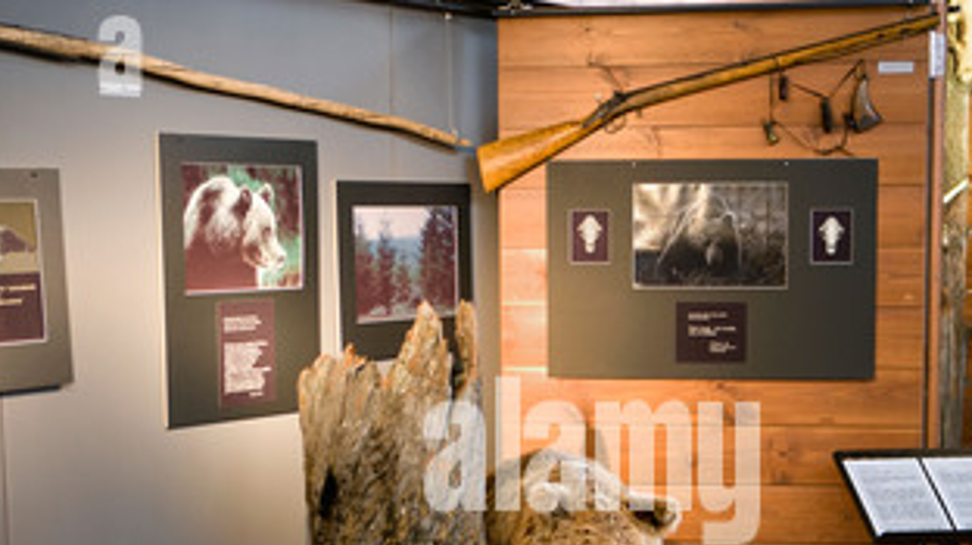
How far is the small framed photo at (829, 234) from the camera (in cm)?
571.9
